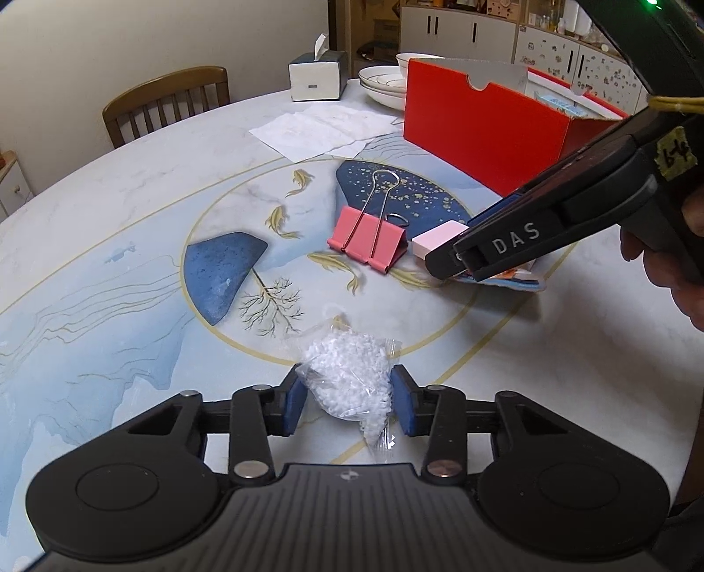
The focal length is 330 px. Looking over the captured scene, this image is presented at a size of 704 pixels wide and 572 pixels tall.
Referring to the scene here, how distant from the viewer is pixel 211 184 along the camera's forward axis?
1.051ft

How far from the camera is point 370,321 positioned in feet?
0.667

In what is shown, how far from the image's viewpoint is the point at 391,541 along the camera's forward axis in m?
0.040

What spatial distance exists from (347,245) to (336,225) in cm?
3.7

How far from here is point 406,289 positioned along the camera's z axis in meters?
0.220

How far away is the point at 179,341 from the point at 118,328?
0.198 ft

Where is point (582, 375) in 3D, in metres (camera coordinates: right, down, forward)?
(0.152, 0.053, 0.170)

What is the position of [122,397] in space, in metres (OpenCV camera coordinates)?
(-0.142, 0.065, 0.164)

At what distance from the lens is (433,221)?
10.62 inches

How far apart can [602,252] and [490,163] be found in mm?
144

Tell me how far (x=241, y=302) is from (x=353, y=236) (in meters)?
0.092

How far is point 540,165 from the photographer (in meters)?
0.241

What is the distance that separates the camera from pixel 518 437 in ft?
0.218

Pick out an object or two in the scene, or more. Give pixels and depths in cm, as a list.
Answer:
- counter (133, 199): 31.5 cm

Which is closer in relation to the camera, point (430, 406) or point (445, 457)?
point (445, 457)

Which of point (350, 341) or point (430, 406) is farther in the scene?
point (350, 341)

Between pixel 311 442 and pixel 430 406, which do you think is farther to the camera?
pixel 311 442

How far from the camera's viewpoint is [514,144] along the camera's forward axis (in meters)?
0.256
